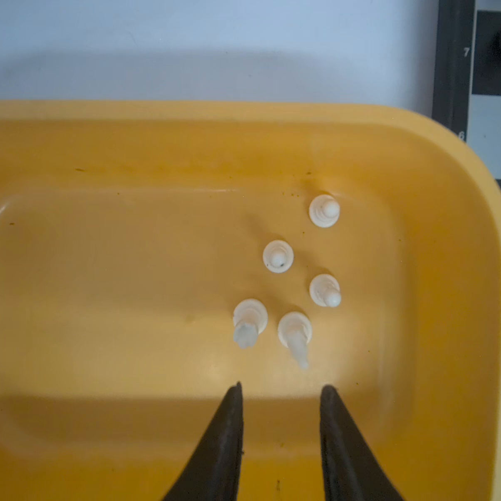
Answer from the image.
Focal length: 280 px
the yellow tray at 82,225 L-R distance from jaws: Left: 10.3 centimetres.
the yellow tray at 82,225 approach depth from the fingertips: 7.6 centimetres.
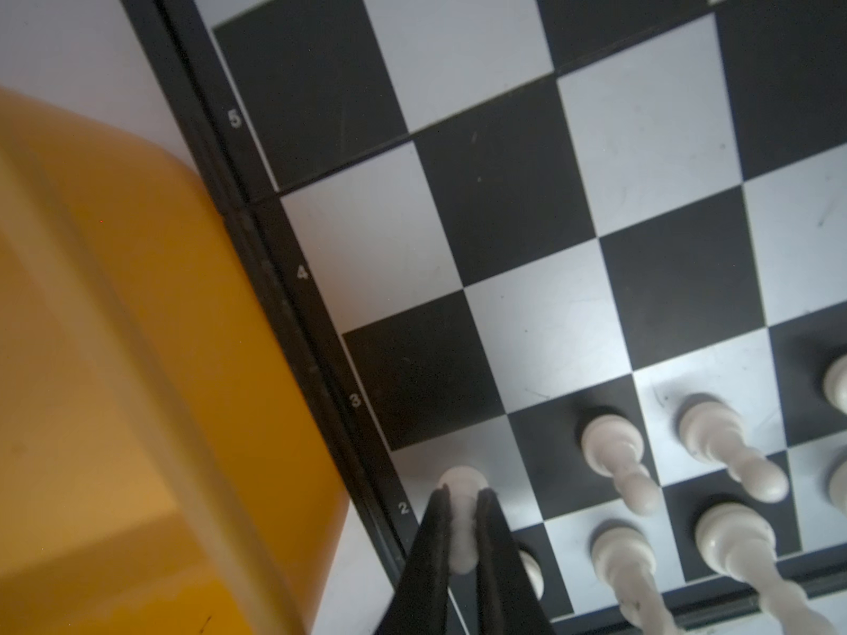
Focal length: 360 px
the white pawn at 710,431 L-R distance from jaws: Right: 6.5 centimetres.
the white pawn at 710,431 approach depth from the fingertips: 0.7 centimetres.
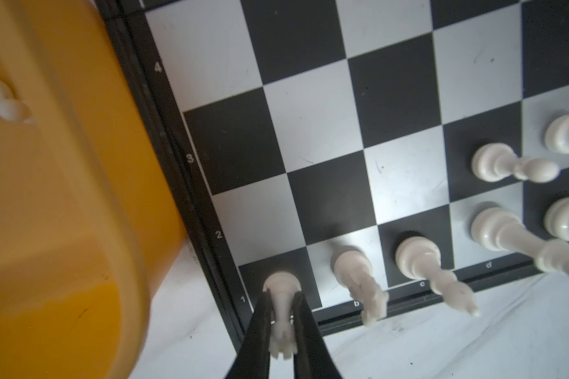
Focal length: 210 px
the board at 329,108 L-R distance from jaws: Right: 2.1 centimetres.
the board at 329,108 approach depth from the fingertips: 3.3 centimetres.
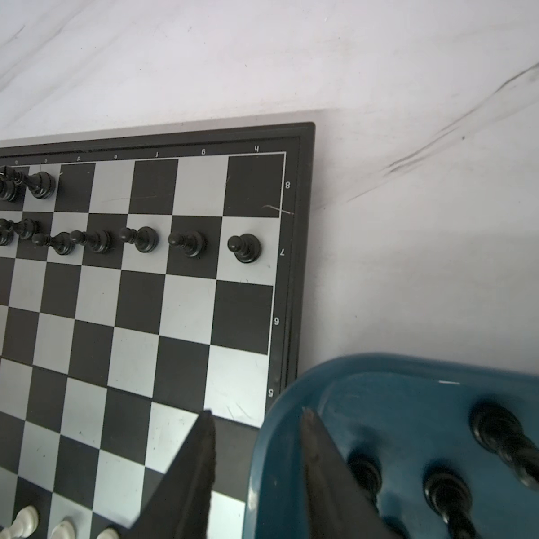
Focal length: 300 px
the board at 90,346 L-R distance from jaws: Left: 10.9 centimetres.
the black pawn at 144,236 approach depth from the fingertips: 11.1 centimetres.
